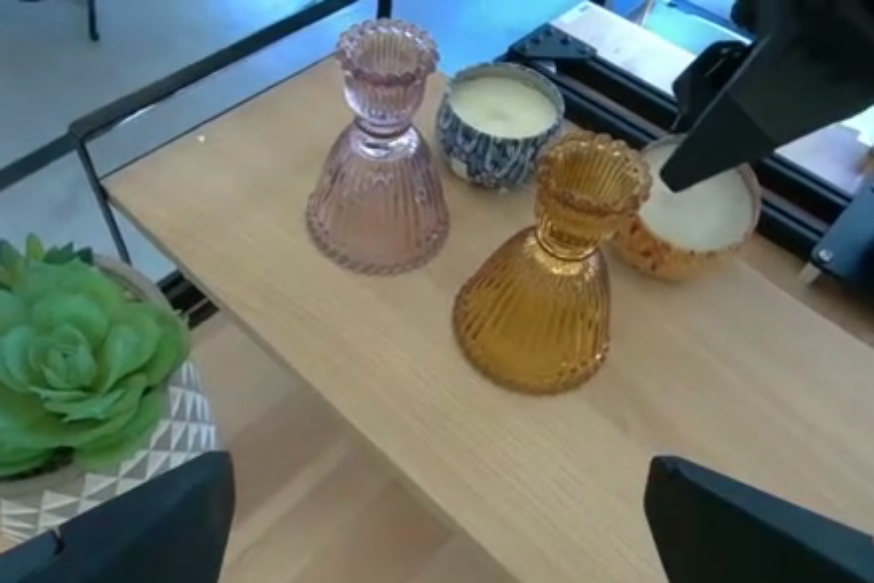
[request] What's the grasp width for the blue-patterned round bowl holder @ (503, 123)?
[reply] 6.0 centimetres
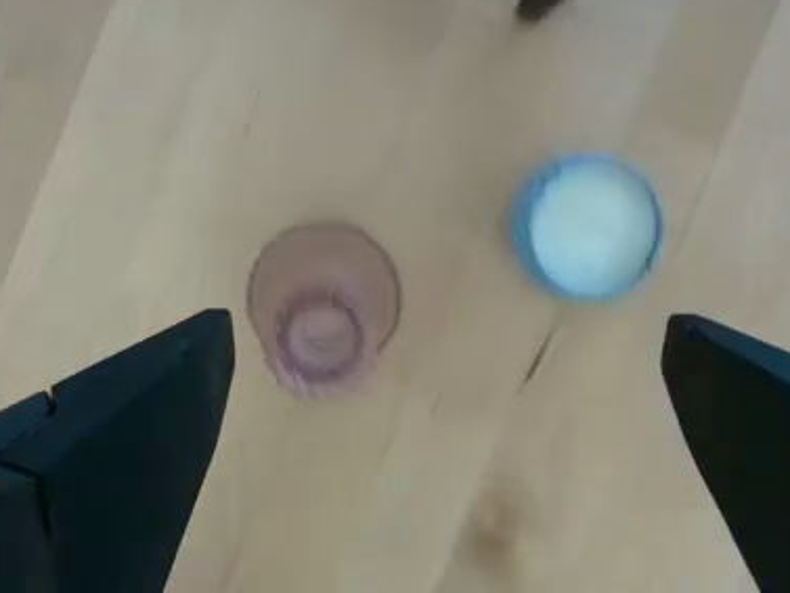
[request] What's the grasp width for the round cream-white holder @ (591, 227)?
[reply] 6.4 centimetres
